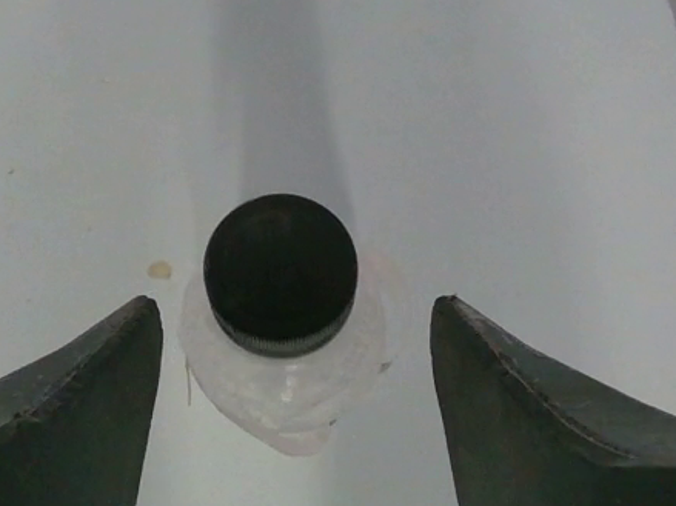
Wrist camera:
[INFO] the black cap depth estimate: 4.8 inches
